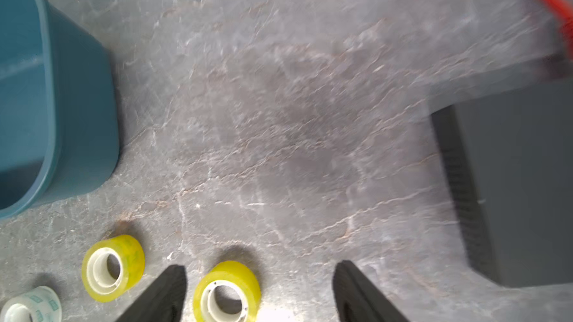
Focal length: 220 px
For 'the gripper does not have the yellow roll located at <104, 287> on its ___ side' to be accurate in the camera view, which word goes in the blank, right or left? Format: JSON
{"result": "right"}
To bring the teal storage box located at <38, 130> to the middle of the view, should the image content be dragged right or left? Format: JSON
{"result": "right"}
